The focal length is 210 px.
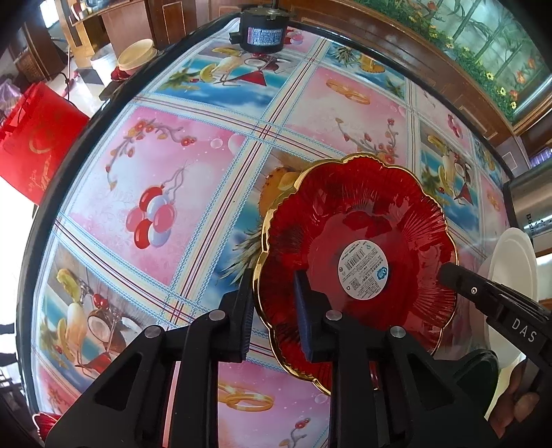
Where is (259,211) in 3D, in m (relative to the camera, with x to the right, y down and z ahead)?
(-0.009, -0.010, 0.143)

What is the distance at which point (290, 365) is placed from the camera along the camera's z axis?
93mm

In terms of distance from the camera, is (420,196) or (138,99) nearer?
(420,196)

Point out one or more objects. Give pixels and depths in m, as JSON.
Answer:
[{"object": "red plate", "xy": [355, 261], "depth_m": 0.140}, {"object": "bench", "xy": [193, 165], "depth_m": 0.146}]

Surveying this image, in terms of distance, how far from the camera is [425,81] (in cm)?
23.2

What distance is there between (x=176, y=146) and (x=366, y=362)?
0.178 m

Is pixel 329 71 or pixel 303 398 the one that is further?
pixel 329 71

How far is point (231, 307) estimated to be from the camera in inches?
3.28

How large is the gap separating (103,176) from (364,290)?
225mm

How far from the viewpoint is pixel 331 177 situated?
138mm

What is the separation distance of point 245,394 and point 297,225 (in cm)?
12.0

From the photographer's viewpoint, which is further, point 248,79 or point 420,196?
point 248,79

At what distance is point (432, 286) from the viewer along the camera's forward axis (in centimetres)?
12.9

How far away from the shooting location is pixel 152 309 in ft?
0.381

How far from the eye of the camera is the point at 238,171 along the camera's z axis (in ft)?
0.488

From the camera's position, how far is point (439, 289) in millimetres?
123

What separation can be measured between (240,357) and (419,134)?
0.275 m

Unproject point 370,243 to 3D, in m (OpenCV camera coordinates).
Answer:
(0.071, 0.013, 0.144)
